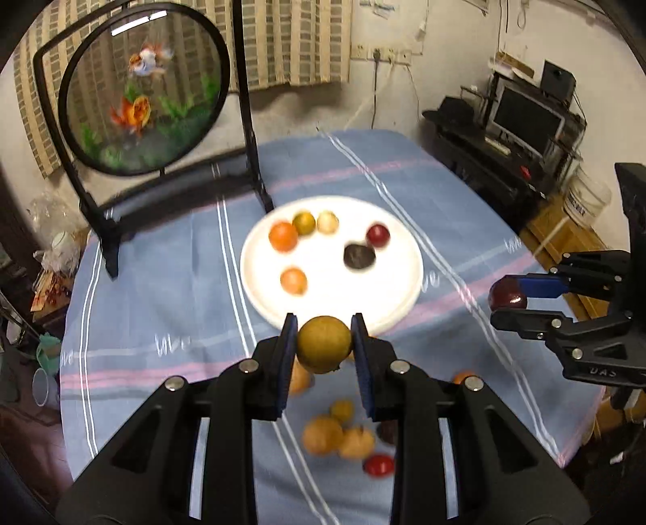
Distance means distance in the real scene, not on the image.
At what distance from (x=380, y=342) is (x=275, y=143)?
620 mm

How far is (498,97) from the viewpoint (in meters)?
0.991

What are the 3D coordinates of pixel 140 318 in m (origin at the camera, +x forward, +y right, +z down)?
(0.297, -0.279, 0.096)

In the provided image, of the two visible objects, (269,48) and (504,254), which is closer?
(504,254)

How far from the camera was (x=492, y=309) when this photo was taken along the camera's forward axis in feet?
0.454

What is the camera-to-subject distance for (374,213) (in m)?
0.408

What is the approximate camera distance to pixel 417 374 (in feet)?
0.235

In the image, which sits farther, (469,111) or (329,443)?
(469,111)

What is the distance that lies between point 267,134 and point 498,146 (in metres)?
1.085

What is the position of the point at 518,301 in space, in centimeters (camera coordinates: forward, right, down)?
(12.7, 13.2, 3.1)

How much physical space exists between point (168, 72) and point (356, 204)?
0.388 m

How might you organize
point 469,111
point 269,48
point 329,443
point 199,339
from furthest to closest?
1. point 469,111
2. point 269,48
3. point 199,339
4. point 329,443

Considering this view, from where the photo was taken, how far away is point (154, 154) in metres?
0.323

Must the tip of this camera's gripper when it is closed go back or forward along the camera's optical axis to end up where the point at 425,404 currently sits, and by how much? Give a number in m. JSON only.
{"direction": "back", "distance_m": 0.072}

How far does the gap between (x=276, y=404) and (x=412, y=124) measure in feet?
4.885

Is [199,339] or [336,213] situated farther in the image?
[336,213]

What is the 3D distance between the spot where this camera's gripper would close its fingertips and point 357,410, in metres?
0.185

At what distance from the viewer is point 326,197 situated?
1.506 feet

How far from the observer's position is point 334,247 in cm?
38.7

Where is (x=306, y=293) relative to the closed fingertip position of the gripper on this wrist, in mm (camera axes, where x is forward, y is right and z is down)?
(202, -21, 16)

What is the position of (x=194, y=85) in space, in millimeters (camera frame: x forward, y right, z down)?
(280, -199, -265)

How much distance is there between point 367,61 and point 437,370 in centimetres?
120.5

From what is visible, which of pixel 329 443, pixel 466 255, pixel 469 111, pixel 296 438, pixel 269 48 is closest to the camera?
pixel 329 443

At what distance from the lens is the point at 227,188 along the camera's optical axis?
0.445m

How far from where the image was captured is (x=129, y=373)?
0.782 ft

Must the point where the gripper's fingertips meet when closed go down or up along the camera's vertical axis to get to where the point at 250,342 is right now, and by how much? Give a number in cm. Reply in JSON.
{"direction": "down", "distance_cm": 7.5}

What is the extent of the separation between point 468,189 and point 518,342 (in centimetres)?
37.5
